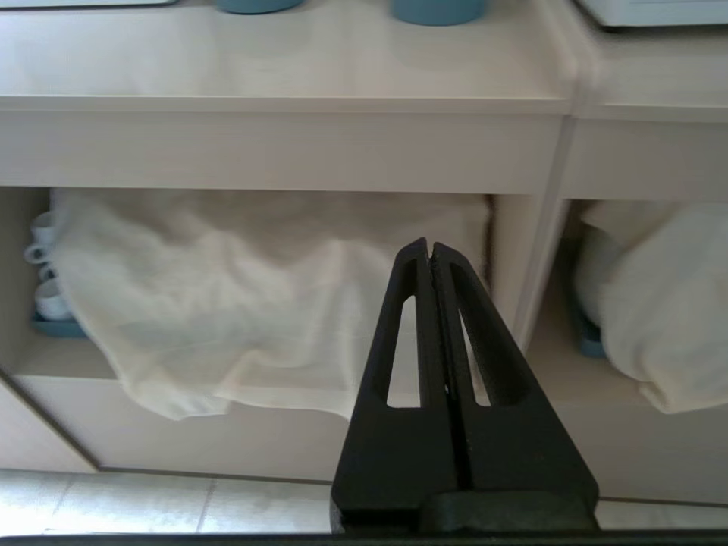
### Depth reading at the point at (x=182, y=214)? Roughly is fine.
About 31 inches

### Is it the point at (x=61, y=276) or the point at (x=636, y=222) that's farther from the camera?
The point at (x=61, y=276)

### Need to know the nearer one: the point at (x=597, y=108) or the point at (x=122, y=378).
The point at (x=597, y=108)

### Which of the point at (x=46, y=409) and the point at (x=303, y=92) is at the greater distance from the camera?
The point at (x=46, y=409)

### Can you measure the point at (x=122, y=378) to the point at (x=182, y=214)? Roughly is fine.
About 11 inches

